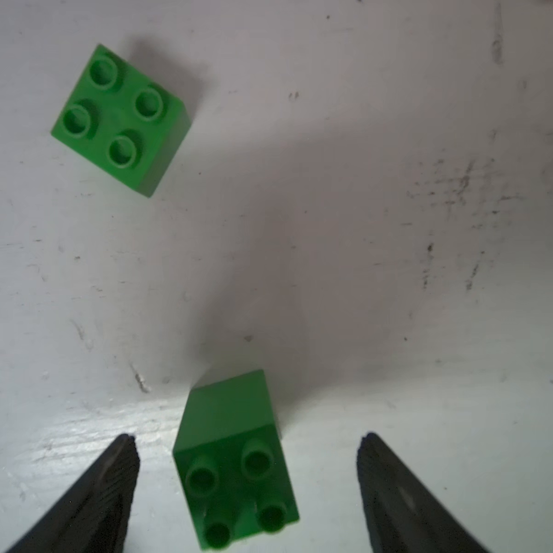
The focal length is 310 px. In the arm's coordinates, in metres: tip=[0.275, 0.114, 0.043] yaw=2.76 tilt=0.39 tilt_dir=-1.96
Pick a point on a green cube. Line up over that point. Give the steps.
Green cube: at (235, 459)
Going straight down, the gripper lands at: (249, 450)
Gap right in the image ≈ -0.004 m
Gap up in the image ≈ 0.000 m
Image right, in the arm's axes = (cos(yaw), sin(yaw)) = (cos(2.76), sin(2.76)) = (-0.928, 0.372)
Image up, in the arm's axes = (-sin(yaw), cos(yaw)) = (-0.372, -0.928)
Move = gap right × image right + gap up × image up = -0.004 × (-0.928, 0.372) + 0.000 × (-0.372, -0.928) = (0.004, -0.001) m
New position = tip + move = (0.275, 0.114) + (0.004, -0.001) = (0.279, 0.113) m
Distance to move = √(0.004² + (-0.001)²) = 0.004 m
Lined up to begin with (within 0.02 m)? 0.004 < 0.02, so yes
